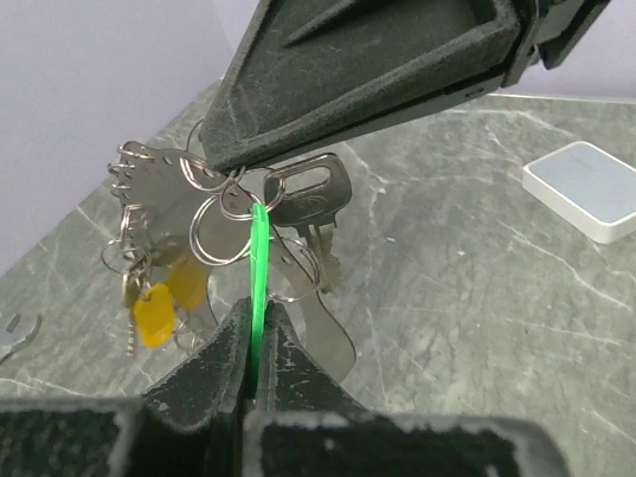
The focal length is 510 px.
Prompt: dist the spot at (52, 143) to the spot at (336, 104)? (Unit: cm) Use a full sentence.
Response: The vector from the spot at (52, 143) to the spot at (336, 104) has a length of 61.6 centimetres.

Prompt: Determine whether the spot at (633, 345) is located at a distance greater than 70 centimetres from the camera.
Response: no

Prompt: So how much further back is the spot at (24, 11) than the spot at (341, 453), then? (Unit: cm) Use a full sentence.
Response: From the viewpoint, the spot at (24, 11) is farther than the spot at (341, 453) by approximately 53.2 centimetres.

